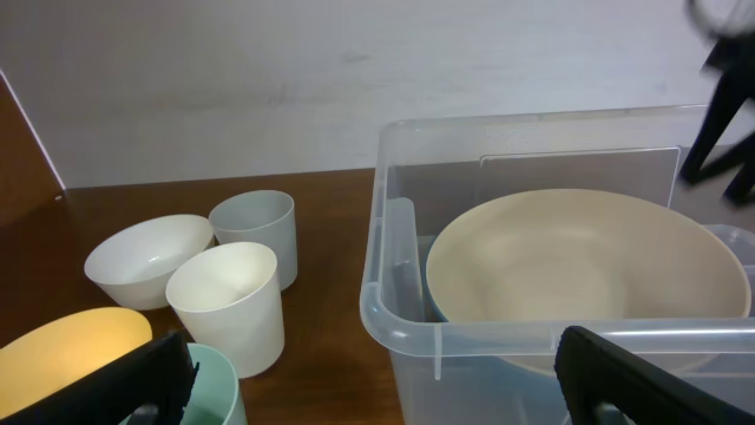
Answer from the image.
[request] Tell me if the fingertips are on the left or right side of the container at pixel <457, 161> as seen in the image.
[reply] Left.
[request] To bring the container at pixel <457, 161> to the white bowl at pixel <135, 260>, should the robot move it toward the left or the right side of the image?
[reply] Left.
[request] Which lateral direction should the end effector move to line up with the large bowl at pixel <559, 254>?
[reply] Right.
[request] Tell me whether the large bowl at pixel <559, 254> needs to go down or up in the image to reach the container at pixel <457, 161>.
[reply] Up.
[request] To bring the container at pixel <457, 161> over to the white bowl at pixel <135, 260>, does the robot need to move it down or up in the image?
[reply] Down.
